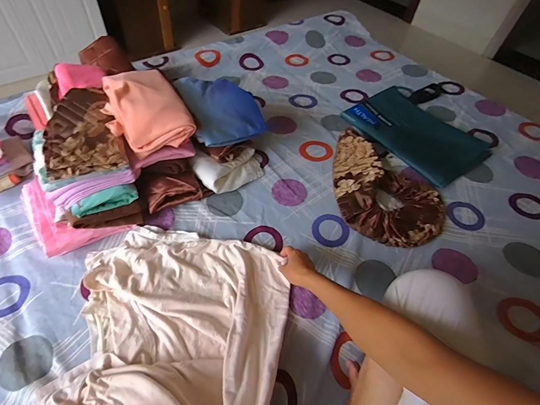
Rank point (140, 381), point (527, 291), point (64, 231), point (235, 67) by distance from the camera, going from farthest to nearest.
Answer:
point (235, 67), point (527, 291), point (64, 231), point (140, 381)

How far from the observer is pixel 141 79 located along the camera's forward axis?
25.75 inches

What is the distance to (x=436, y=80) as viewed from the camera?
118.0 cm

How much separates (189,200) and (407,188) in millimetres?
557

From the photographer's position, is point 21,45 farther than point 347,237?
Yes

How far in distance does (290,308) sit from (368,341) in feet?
0.764

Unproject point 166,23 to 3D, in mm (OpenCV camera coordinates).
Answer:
(-591, -1015, 1720)

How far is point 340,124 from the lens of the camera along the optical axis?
1.000m

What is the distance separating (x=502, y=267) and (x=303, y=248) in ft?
1.458

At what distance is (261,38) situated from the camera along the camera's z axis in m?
1.188

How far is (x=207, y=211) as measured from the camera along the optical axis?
2.460ft

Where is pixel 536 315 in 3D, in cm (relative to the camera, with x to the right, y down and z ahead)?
(53.0, 22.7, 66.1)

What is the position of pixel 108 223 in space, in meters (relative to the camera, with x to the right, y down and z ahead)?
(-0.347, 0.045, 0.641)

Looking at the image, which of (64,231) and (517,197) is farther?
(517,197)

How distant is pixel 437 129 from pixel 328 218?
478 mm

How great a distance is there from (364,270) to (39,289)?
67.6 centimetres

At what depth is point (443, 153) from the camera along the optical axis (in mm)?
922

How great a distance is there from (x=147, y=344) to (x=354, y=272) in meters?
0.438

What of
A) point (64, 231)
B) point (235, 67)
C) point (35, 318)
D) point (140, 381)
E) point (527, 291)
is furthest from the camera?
point (235, 67)

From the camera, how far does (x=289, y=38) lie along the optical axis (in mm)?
1255

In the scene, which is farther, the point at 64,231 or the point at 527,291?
the point at 527,291

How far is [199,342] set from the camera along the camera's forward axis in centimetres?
56.5

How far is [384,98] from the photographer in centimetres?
104.0
